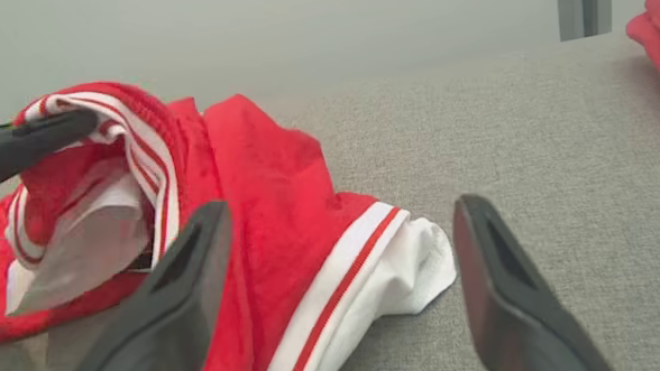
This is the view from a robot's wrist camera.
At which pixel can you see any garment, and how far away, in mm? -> (280, 210), 220 mm
